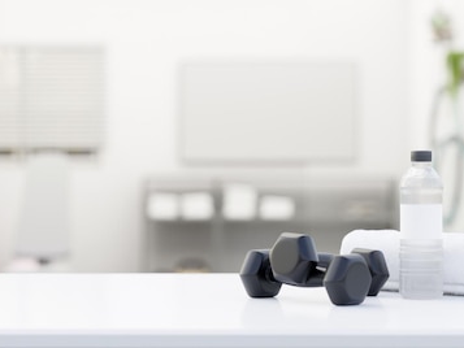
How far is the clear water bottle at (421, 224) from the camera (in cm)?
130.1
